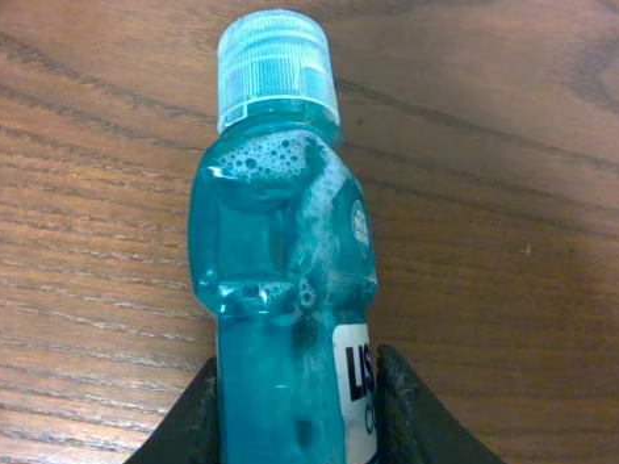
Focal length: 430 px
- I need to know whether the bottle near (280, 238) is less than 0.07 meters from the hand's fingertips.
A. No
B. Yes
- B. Yes
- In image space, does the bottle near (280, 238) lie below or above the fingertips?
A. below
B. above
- B. above
